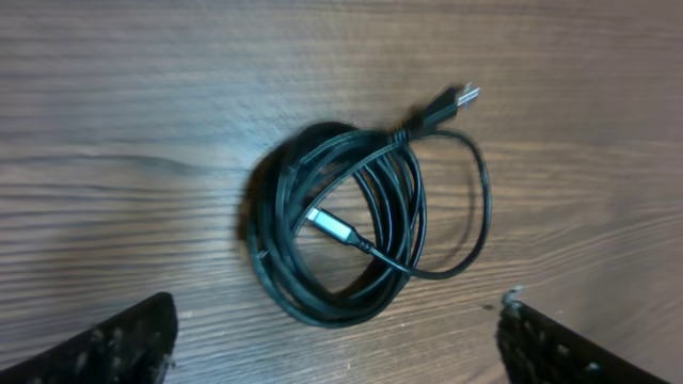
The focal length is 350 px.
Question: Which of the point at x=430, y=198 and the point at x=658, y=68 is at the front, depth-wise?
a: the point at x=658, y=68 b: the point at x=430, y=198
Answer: b

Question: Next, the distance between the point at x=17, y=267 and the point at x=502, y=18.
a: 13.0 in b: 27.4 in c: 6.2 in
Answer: a

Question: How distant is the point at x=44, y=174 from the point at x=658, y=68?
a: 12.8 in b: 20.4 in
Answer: b

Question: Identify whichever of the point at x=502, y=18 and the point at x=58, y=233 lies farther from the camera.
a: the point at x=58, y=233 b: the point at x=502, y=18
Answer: b

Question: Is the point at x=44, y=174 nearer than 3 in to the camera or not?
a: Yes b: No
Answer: b

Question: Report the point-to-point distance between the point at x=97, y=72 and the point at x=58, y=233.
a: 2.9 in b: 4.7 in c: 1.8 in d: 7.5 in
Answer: a

